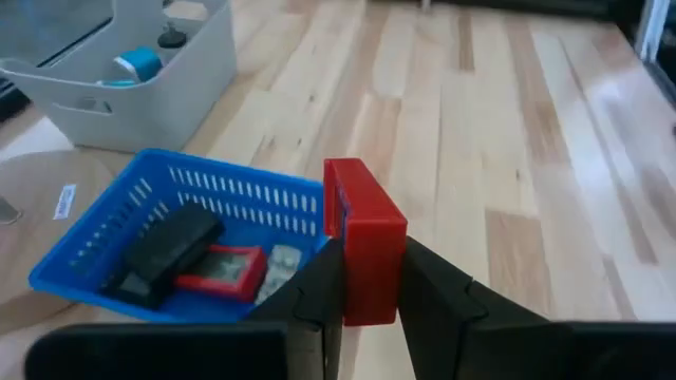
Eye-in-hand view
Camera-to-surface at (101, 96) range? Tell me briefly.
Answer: Roughly 0.269 metres from the viewpoint.
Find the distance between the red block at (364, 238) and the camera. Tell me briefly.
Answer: Around 0.089 metres.
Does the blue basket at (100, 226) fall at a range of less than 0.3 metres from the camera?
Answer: yes
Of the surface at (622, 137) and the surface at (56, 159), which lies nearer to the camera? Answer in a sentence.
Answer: The surface at (56, 159) is in front.
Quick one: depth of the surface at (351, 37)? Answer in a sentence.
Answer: It's 0.507 metres away.
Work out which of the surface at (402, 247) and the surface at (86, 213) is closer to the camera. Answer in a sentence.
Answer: The surface at (402, 247) is in front.
